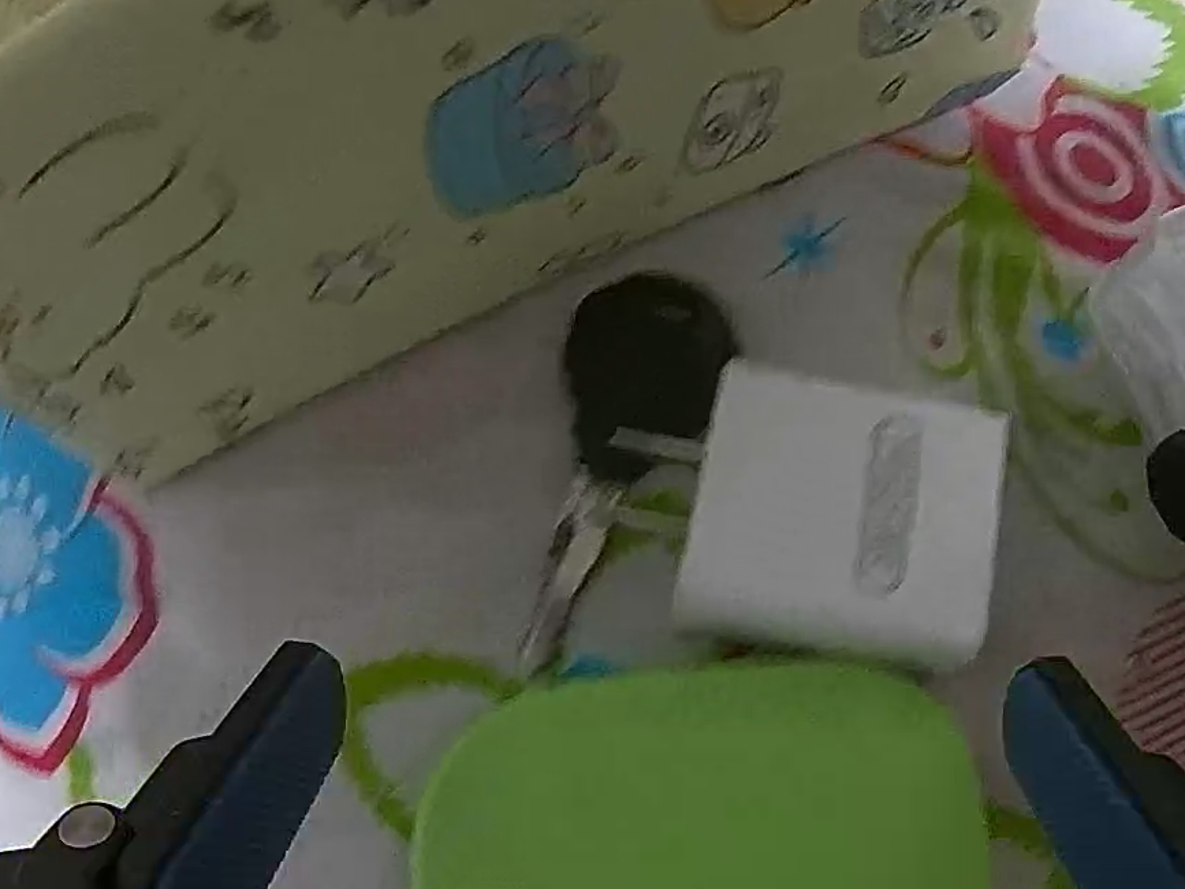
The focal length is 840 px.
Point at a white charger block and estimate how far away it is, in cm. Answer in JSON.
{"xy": [837, 529], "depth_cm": 11.7}
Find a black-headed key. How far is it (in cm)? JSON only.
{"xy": [634, 393], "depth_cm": 14.7}
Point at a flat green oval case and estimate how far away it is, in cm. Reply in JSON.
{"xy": [700, 870], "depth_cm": 11.4}
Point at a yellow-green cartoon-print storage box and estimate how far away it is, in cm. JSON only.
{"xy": [416, 63], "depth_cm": 9.4}
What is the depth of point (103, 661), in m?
0.14
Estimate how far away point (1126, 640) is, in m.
0.13
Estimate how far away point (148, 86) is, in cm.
7.5
